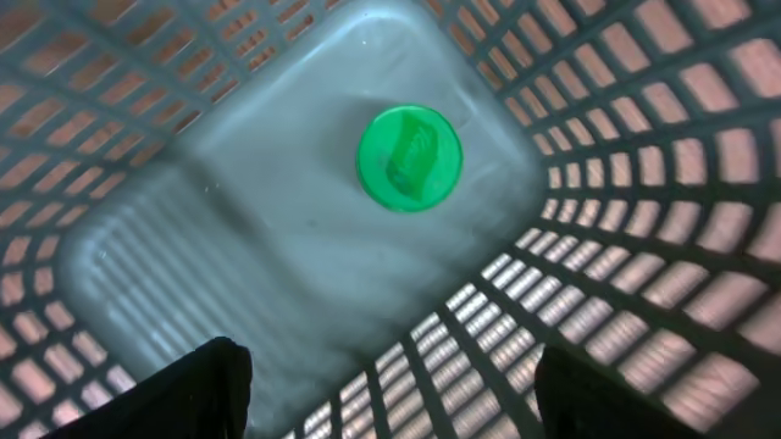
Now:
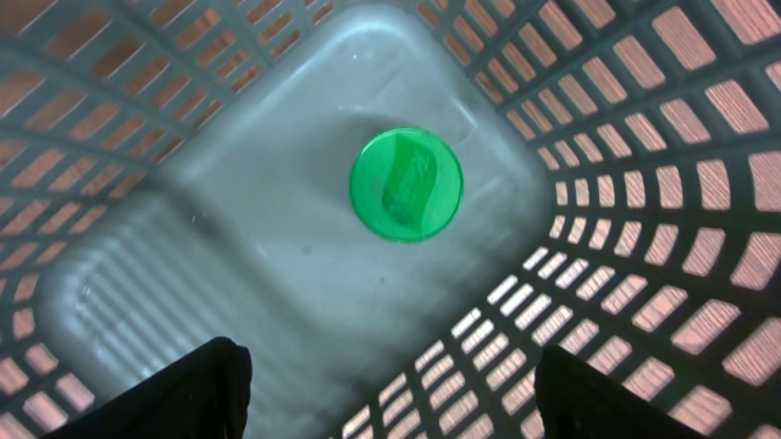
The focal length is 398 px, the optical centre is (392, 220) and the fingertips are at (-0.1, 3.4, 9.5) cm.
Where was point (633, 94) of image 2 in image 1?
[620, 78]
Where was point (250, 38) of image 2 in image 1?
[269, 18]
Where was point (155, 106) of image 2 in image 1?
[179, 77]
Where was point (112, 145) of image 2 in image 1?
[137, 113]
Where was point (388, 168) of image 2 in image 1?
[394, 141]
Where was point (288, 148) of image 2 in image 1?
[298, 126]
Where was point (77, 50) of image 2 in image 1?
[118, 17]
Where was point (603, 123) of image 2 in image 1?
[593, 107]
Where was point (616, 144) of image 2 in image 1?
[605, 127]
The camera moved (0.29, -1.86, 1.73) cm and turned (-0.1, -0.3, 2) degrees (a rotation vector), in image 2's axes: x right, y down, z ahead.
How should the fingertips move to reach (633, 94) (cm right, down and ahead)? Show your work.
In image 1: (620, 78)
Lens distortion: small
Without the rotation = (620, 78) rotated by (0.1, 0.3, -2) degrees = (618, 69)
Parallax in y = 69 - 94 = -25 px
Pixels from centre = 69 - 220 = -151 px
Depth = (focal length · move down - pixels from centre · move ahead) / parallax = (398 · (-1.86) - (-151) · 1.73) / (-25) = (-740.28 - (-261.23)) / (-25) = -479.05 / (-25) = 19.2 cm
Right of the camera ≈ 11.8 cm
Down from the camera ≈ -6.2 cm
Offset = (right, down, depth) - fingertips = (11.8, -6.2, 19.2) - (-0.1, 3.4, 9.5) = (11.9, -9.6, 9.7) cm
Between the fingers? no
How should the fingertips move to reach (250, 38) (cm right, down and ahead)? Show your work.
In image 1: (269, 18)
Lens distortion: small
Without the rotation = (269, 18) rotated by (0.1, 0.3, -2) degrees = (264, 22)
Parallax in y = 22 - 38 = -16 px
Pixels from centre = 22 - 220 = -198 px
Depth = (focal length · move down - pixels from centre · move ahead) / parallax = (398 · (-1.86) - (-198) · 1.73) / (-16) = (-740.28 - (-342.54)) / (-16) = -397.74 / (-16) = 24.9 cm
Right of the camera ≈ -8.9 cm
Down from the camera ≈ -11.5 cm
Offset = (right, down, depth) - fingertips = (-8.9, -11.5, 24.9) - (-0.1, 3.4, 9.5) = (-8.8, -14.9, 15.4) cm
Between the fingers? no
